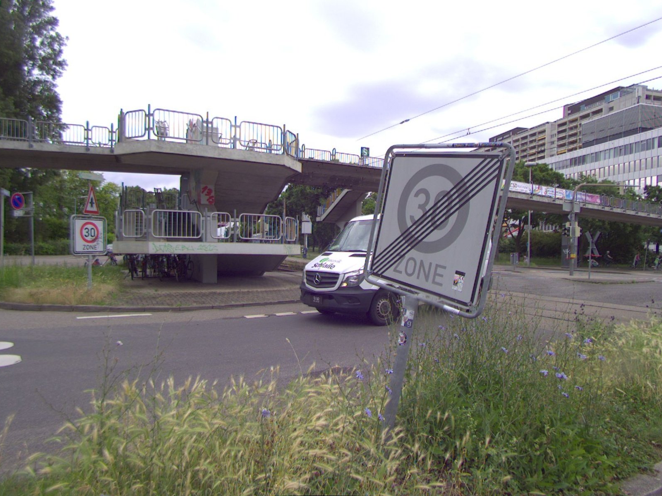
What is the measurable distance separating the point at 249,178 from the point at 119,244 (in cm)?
541

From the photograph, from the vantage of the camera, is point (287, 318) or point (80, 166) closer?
point (287, 318)

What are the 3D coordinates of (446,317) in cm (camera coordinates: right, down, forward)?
(244, 142, 868)

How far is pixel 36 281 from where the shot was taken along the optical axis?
35.1 feet

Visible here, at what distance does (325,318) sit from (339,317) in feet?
1.09

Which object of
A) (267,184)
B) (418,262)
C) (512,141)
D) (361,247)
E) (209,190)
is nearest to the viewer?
(512,141)

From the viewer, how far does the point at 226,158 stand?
13.0 metres

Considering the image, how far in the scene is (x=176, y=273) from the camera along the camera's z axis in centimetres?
1474

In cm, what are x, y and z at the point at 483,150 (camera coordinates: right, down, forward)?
(81, -50, 220)

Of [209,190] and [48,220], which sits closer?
[209,190]

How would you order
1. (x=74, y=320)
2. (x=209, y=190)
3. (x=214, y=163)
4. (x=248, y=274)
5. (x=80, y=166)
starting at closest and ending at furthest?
(x=74, y=320) < (x=214, y=163) < (x=209, y=190) < (x=248, y=274) < (x=80, y=166)

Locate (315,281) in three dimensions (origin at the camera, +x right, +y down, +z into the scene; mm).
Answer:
(-329, 675, 8614)

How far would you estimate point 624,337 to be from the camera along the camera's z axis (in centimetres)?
577

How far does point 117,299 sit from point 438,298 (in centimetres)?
773

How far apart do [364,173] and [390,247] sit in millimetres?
23181

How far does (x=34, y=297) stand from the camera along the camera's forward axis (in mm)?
9529

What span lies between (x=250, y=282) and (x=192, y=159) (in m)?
4.41

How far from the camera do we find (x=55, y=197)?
7243 cm

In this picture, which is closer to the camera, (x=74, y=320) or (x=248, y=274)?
(x=74, y=320)

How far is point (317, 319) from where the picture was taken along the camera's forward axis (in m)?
8.30

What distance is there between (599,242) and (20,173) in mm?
72259

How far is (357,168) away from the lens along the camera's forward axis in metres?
24.6

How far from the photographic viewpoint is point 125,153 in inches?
481
